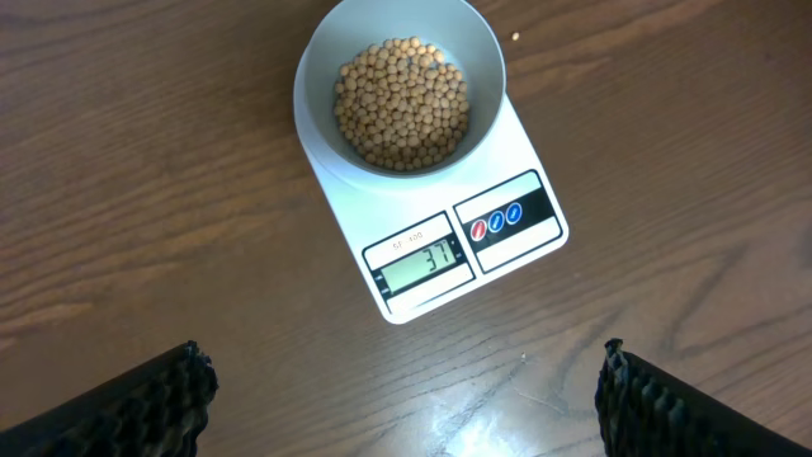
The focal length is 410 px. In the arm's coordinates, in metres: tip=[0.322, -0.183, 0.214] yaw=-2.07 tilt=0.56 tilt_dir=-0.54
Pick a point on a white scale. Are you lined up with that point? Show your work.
White scale: at (444, 229)
Going straight down, the gripper lands at: (399, 304)
Error right in the image ≈ 0.032 m
Error up in the image ≈ 0.055 m
Image right, in the arm's axes = (cos(yaw), sin(yaw)) = (cos(-2.07), sin(-2.07)) = (-0.479, -0.878)
Image up, in the arm's axes = (-sin(yaw), cos(yaw)) = (0.878, -0.479)
Move = error right × image right + error up × image up = 0.032 × (-0.479, -0.878) + 0.055 × (0.878, -0.479) = (0.033, -0.054) m
New position = tip + move = (0.322, -0.183) + (0.033, -0.054) = (0.355, -0.237) m
Length of the move = √(0.033² + (-0.054)²) = 0.063 m
Lined up (within 0.02 m)? 0.063 ≥ 0.02, so no
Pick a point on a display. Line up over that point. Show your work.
Display: at (424, 262)
Going straight down, the gripper lands at: (399, 304)
Error right in the image ≈ 0.017 m
Error up in the image ≈ 0.031 m
Image right, in the arm's axes = (cos(yaw), sin(yaw)) = (cos(-2.07), sin(-2.07)) = (-0.479, -0.878)
Image up, in the arm's axes = (-sin(yaw), cos(yaw)) = (0.878, -0.479)
Move = error right × image right + error up × image up = 0.017 × (-0.479, -0.878) + 0.031 × (0.878, -0.479) = (0.019, -0.030) m
New position = tip + move = (0.322, -0.183) + (0.019, -0.030) = (0.341, -0.213) m
Length of the move = √(0.019² + (-0.030)²) = 0.036 m
Lined up already (within 0.02 m)? 0.036 ≥ 0.02, so no
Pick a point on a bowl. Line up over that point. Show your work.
Bowl: at (362, 23)
Going straight down, the gripper lands at: (399, 304)
Error right in the image ≈ -0.026 m
Error up in the image ≈ 0.182 m
Image right, in the arm's axes = (cos(yaw), sin(yaw)) = (cos(-2.07), sin(-2.07)) = (-0.479, -0.878)
Image up, in the arm's axes = (-sin(yaw), cos(yaw)) = (0.878, -0.479)
Move = error right × image right + error up × image up = -0.026 × (-0.479, -0.878) + 0.182 × (0.878, -0.479) = (0.172, -0.064) m
New position = tip + move = (0.322, -0.183) + (0.172, -0.064) = (0.494, -0.247) m
Length of the move = √(0.172² + (-0.064)²) = 0.184 m
Lined up already (within 0.02 m)? 0.184 ≥ 0.02, so no
